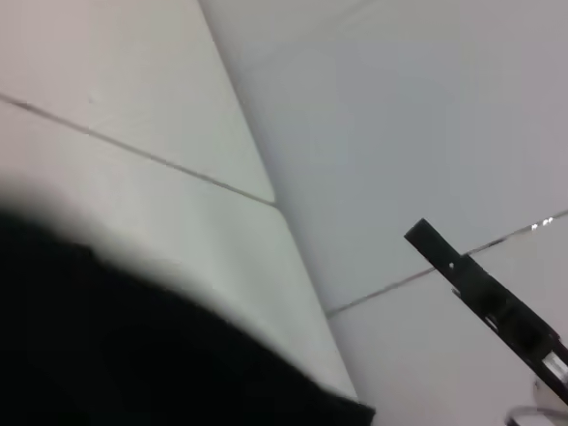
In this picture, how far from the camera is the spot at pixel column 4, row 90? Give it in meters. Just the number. 0.385
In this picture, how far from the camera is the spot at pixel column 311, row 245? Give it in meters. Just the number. 0.854
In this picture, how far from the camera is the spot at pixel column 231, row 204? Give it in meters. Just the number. 0.671
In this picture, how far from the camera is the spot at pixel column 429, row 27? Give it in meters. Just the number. 0.822
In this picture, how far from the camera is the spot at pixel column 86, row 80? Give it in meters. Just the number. 0.494
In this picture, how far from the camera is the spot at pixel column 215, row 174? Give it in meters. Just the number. 0.671
